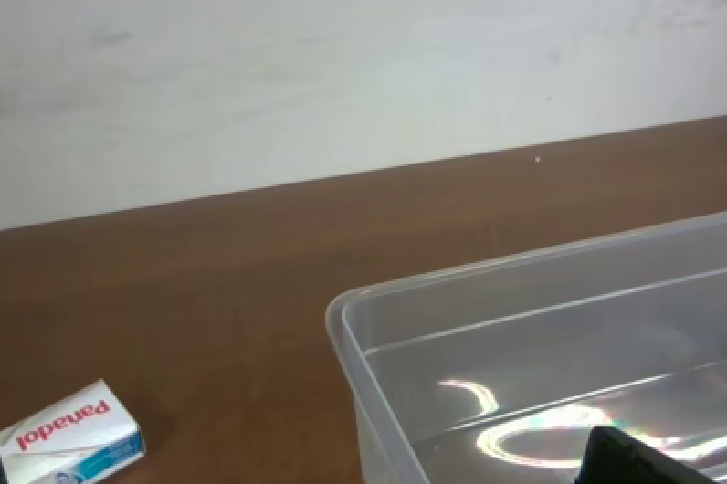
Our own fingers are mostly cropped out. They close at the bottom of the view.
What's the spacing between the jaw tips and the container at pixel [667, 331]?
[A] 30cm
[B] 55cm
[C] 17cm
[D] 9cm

[A]

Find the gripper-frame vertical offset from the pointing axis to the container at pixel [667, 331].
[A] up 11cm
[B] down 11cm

[B]

